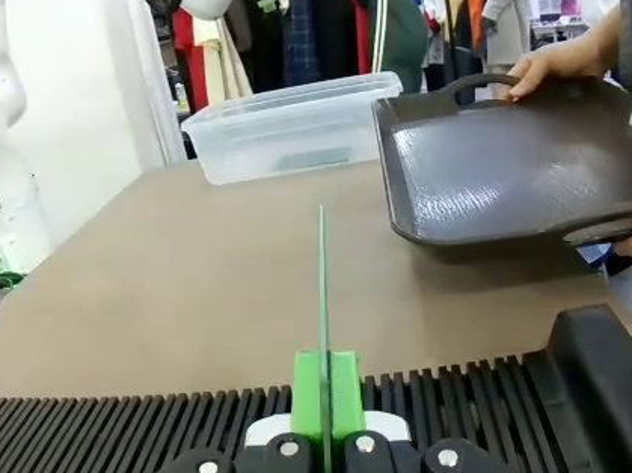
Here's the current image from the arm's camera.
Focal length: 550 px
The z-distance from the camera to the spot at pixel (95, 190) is 2.00 metres.
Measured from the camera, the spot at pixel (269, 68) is 1.97 metres away.
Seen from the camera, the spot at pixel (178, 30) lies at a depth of 1.99 metres.
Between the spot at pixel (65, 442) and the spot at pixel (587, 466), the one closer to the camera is the spot at pixel (587, 466).
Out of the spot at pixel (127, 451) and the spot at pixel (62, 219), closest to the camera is the spot at pixel (127, 451).
